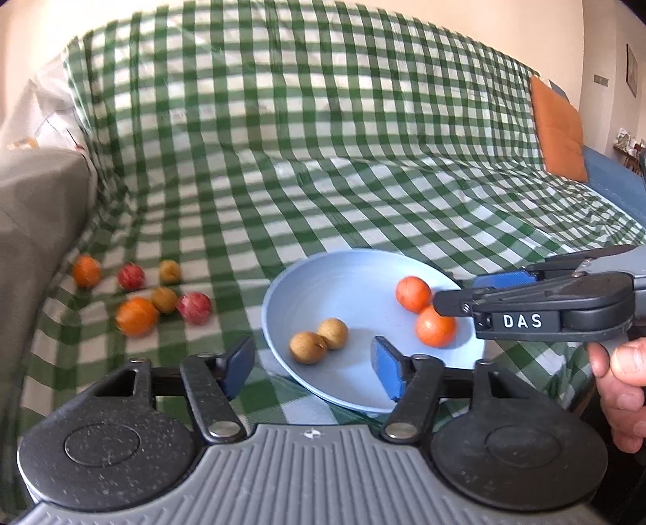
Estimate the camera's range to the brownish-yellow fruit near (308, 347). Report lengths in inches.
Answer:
About 8.6 in.
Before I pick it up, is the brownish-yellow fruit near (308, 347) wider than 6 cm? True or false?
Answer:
False.
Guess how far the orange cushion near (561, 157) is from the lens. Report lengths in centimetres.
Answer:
About 81.7 cm.
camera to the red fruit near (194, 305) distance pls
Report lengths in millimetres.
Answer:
About 252 mm.
